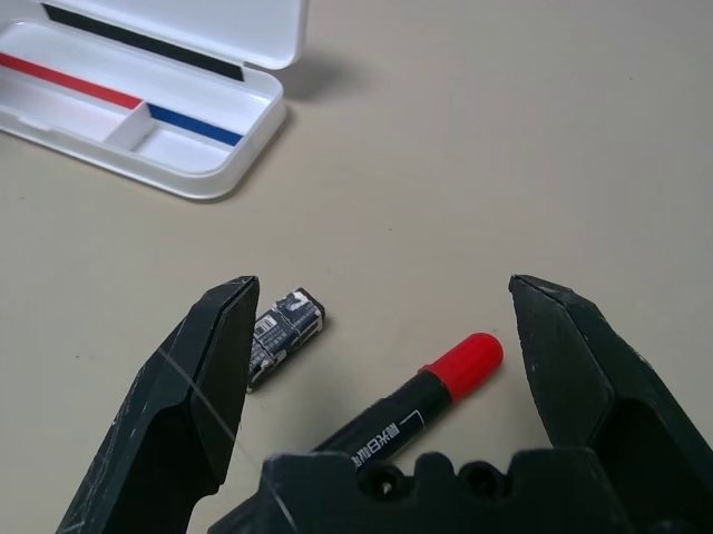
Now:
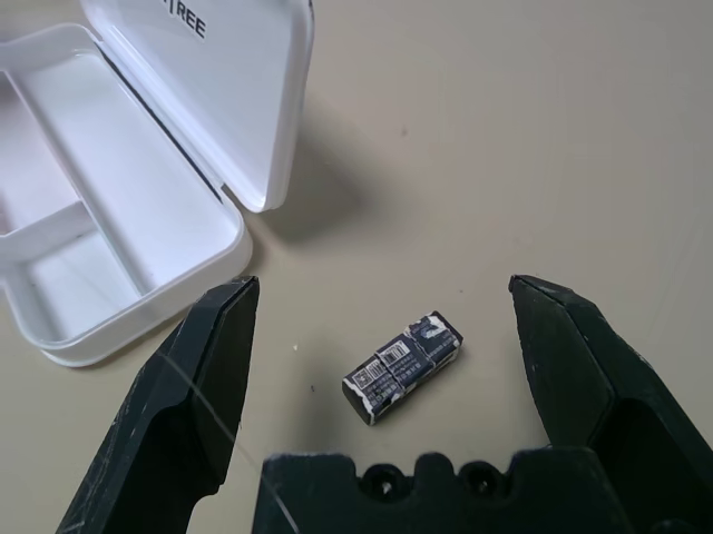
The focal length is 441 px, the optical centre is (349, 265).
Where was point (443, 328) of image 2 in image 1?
[306, 301]
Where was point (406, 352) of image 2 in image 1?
[273, 324]
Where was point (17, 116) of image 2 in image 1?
out of view
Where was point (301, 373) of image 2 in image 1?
hidden
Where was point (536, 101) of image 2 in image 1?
[390, 101]
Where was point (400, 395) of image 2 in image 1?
[269, 362]
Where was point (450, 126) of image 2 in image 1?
[314, 127]
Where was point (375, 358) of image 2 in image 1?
hidden
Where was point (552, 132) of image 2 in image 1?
[403, 127]
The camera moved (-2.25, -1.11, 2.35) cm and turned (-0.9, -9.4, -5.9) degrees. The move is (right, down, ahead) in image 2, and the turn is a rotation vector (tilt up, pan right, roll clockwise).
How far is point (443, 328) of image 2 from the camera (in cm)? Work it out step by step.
In image 1: (306, 301)
Lens distortion: small
With the camera's turn undone = (306, 301) rotated by (0.9, 9.4, 5.9) degrees = (375, 293)
Disparity in x = 375 - 443 = -68 px
Pixels from centre = 375 - 349 = 26 px
Depth = (focal length × move right - pixels from centre × move ahead) / disparity = (441 × (-2.25) - 26 × 2.35) / (-68) = (-992.25 - 61.1) / (-68) = -1053.35 / (-68) = 15.5 cm
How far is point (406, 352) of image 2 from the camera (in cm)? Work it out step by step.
In image 1: (273, 324)
Lens distortion: small
With the camera's turn undone = (273, 324) rotated by (0.9, 9.4, 5.9) degrees = (341, 312)
Disparity in x = 341 - 406 = -65 px
Pixels from centre = 341 - 349 = -8 px
Depth = (focal length × move right - pixels from centre × move ahead) / disparity = (441 × (-2.25) - (-8) × 2.35) / (-65) = (-992.25 - (-18.8)) / (-65) = -973.45 / (-65) = 15.0 cm
